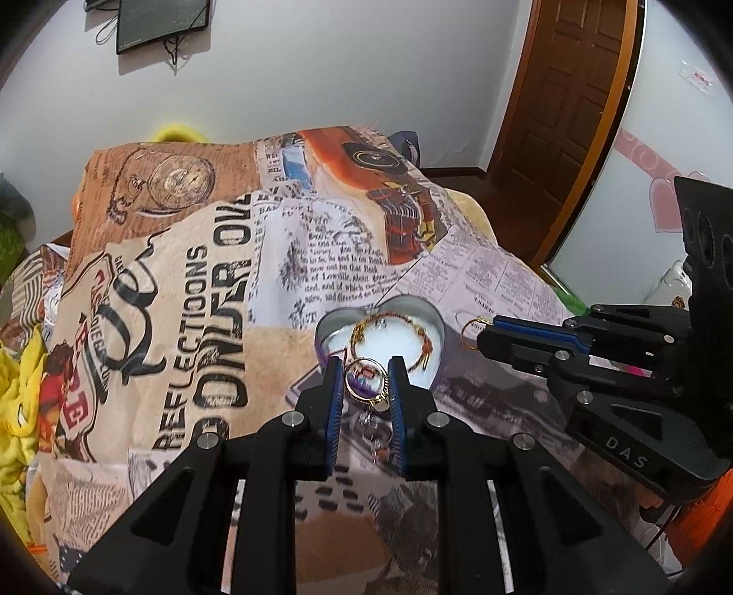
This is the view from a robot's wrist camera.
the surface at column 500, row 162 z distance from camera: 178 centimeters.
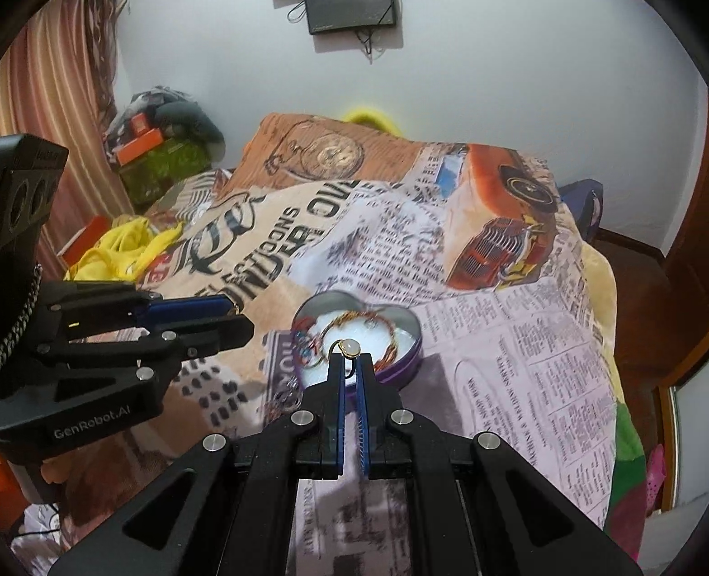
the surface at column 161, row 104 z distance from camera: 105 centimeters.
